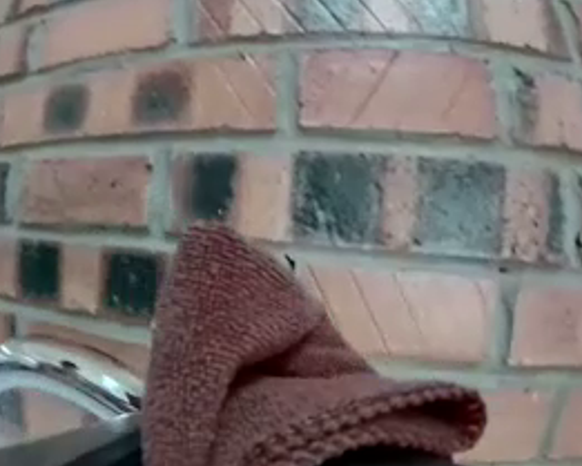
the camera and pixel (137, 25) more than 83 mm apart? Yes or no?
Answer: yes
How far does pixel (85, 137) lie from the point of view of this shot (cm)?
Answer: 19.4 cm
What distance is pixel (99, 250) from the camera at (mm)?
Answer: 192 mm
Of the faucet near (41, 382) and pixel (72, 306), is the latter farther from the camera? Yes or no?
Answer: yes
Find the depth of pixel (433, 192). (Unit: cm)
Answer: 18.1 cm
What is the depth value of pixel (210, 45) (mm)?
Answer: 189 mm
